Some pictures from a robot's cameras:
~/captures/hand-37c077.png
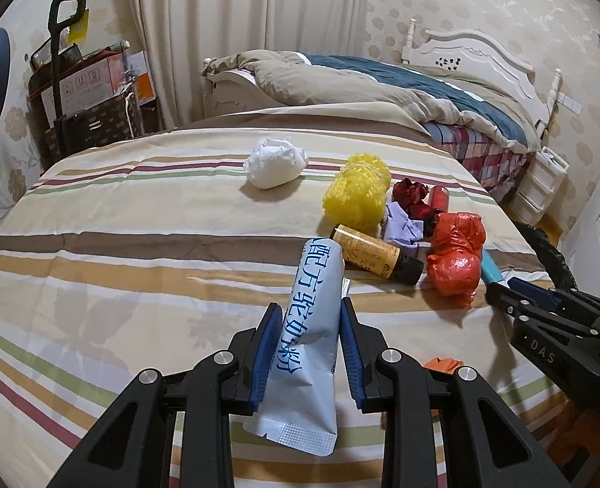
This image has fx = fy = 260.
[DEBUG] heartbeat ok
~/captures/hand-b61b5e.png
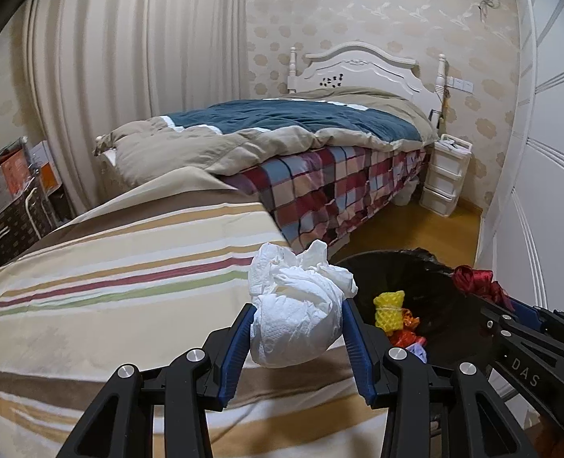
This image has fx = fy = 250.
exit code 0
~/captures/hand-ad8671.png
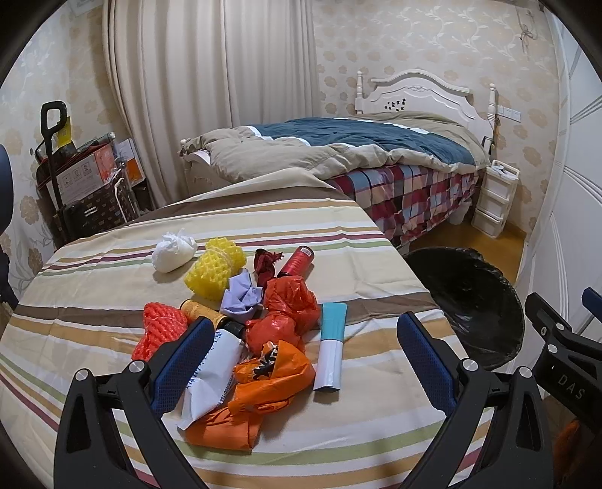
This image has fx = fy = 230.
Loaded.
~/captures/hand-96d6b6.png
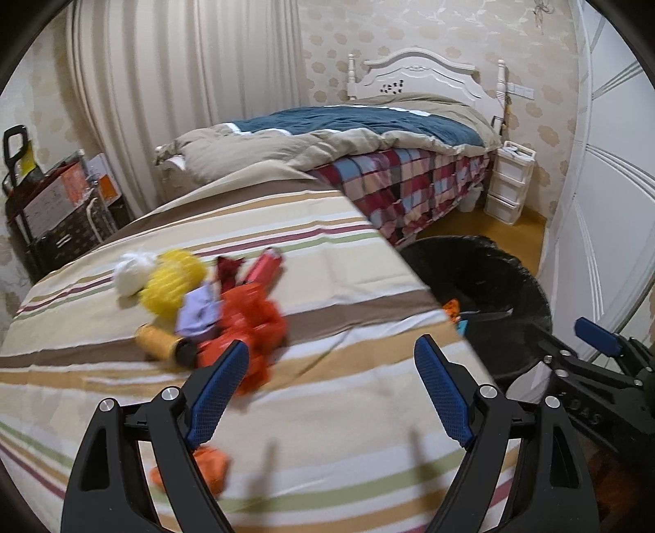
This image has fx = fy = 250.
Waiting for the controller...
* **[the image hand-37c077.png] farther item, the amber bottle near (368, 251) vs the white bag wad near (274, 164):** The white bag wad
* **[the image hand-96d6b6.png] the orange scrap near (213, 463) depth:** 10 centimetres
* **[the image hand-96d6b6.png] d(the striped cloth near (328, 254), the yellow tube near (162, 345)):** 18 centimetres
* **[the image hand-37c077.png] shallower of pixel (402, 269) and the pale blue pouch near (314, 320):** The pale blue pouch near (314, 320)
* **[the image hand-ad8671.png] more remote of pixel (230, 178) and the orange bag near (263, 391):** Pixel (230, 178)
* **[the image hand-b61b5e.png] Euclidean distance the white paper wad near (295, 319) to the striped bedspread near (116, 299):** 21 centimetres
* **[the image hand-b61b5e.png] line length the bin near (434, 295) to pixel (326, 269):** 33 centimetres
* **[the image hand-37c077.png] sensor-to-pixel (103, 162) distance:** 30 centimetres
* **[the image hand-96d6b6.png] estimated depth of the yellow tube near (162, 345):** 16 centimetres
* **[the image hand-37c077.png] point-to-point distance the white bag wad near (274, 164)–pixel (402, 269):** 14 centimetres
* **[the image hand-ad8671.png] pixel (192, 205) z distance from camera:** 42 centimetres
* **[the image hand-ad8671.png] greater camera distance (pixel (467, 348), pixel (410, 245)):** Pixel (410, 245)
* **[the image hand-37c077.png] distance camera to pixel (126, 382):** 11 centimetres
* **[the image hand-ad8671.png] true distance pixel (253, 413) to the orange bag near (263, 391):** 2 centimetres
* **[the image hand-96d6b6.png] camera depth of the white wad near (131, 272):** 21 centimetres
